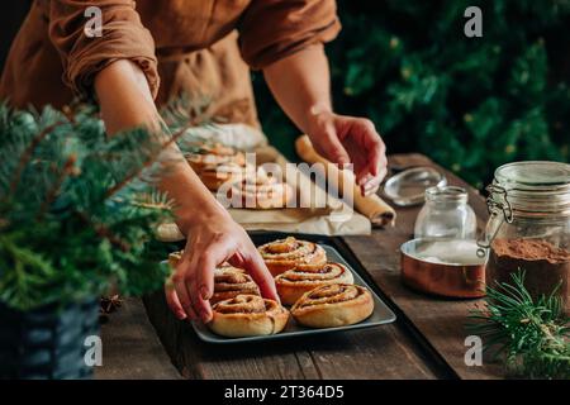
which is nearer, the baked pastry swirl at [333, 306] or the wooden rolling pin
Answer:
The baked pastry swirl.
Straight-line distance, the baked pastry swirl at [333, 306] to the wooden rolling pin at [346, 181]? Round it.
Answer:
Around 2 feet.
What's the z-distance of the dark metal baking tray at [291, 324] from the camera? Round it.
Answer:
Around 5 feet.
